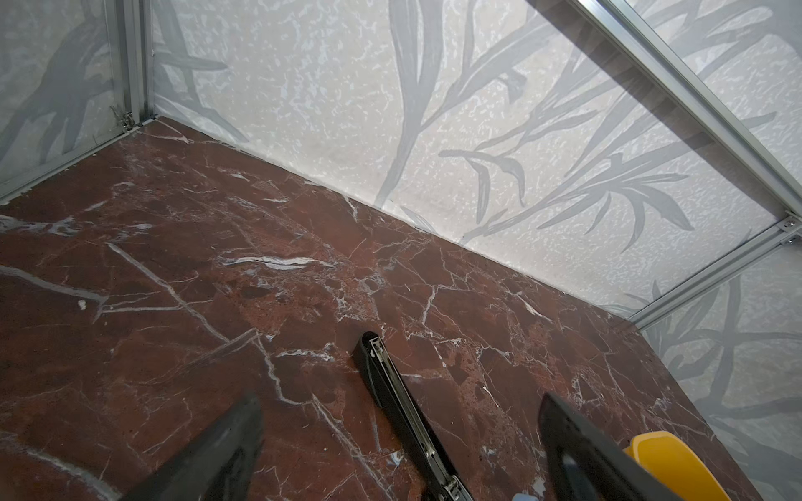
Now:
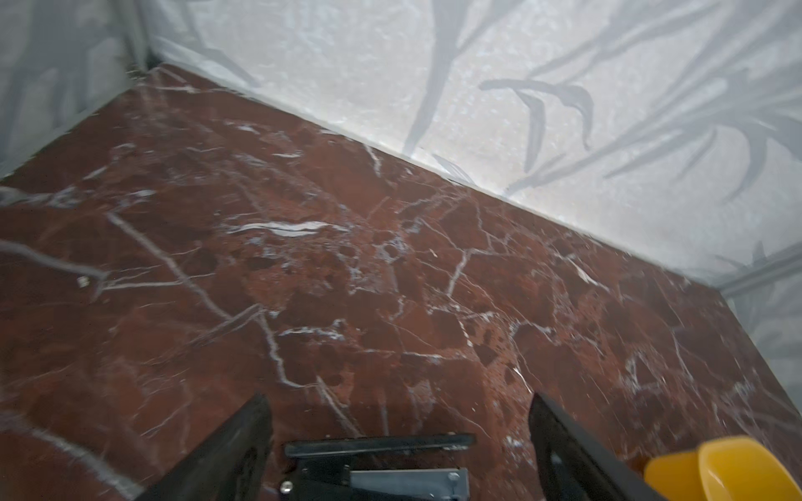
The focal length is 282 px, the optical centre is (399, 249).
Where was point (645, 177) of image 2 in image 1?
[568, 229]
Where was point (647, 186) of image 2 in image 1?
[570, 236]
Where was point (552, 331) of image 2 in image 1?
[510, 354]
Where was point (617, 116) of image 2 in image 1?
[541, 182]
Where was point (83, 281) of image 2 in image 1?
[82, 304]
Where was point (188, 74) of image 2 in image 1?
[183, 127]
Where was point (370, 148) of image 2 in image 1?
[347, 198]
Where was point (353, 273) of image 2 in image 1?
[340, 303]
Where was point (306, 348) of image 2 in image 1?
[301, 369]
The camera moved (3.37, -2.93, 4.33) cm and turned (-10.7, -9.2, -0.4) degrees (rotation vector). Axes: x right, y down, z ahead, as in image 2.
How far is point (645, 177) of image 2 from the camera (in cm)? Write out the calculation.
Same point in image 1: (568, 229)
Lens distortion: small
With the camera's turn undone = (568, 229) rotated by (10.7, 9.2, 0.4) degrees = (645, 170)
Parallax in y = 170 - 177 = -7 px, too small to triangulate
Depth: about 49.2 cm
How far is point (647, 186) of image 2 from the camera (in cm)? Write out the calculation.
Same point in image 1: (570, 236)
Lens distortion: small
With the camera's turn undone = (570, 236) rotated by (10.7, 9.2, 0.4) degrees = (646, 178)
Parallax in y = 178 - 186 = -8 px, too small to triangulate
Depth: about 50.5 cm
